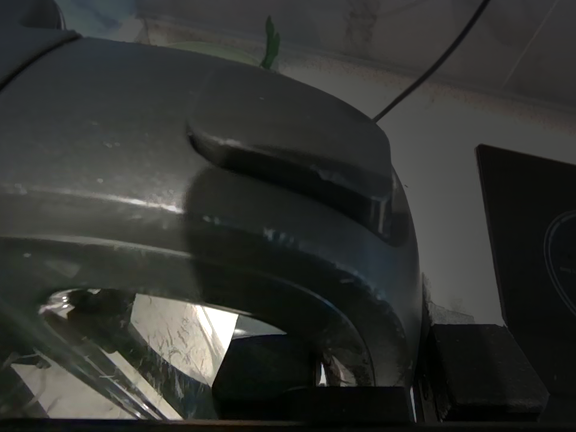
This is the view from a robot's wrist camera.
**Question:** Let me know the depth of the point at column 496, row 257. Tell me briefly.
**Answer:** Roughly 429 mm from the viewpoint.

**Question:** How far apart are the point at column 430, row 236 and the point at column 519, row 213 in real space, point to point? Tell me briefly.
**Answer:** Best guess: 131 mm.

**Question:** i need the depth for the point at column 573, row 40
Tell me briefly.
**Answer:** 447 mm, roughly.

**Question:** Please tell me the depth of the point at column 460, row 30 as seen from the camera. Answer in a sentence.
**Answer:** It's roughly 458 mm from the lens.

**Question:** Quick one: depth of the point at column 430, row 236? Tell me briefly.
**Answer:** 443 mm, roughly.

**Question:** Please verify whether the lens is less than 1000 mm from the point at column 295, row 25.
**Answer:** Yes

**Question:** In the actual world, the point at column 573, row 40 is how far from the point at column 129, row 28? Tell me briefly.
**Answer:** Looks like 555 mm.

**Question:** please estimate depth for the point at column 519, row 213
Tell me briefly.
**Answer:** Somewhere near 466 mm.

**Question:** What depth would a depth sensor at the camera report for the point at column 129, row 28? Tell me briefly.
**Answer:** Maybe 511 mm.

